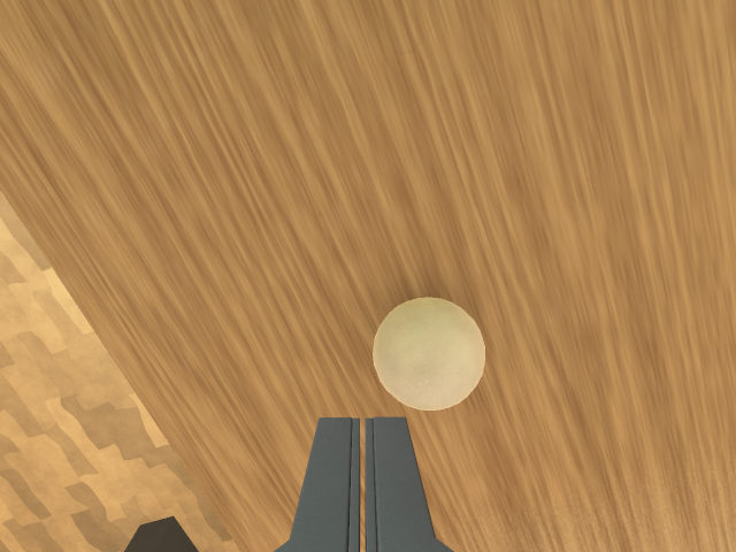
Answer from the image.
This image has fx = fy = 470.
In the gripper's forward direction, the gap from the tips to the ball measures 13.5 cm.
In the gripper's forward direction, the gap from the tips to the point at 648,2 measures 18.7 cm.
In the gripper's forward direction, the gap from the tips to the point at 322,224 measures 20.1 cm.
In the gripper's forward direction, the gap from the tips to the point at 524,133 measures 19.2 cm.
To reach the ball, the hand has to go right.
